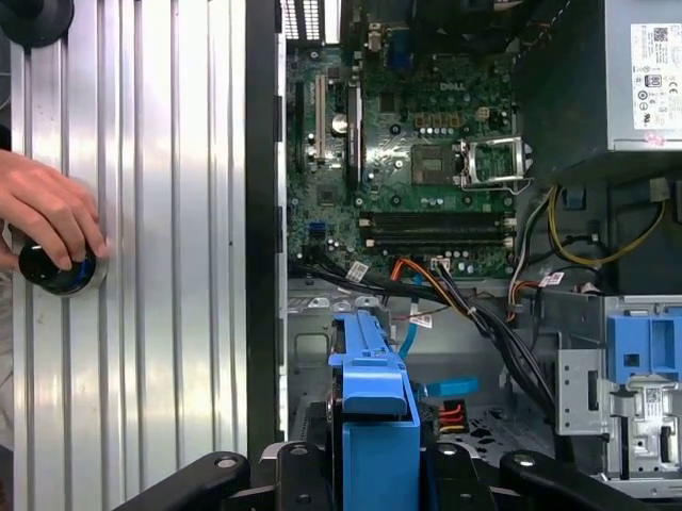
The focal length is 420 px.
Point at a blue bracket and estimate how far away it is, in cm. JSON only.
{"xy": [379, 441], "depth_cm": 11.2}
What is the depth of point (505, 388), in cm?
39.8
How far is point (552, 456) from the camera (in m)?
0.356
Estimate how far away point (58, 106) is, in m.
0.453
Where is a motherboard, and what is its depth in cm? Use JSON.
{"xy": [387, 127], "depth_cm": 44.4}
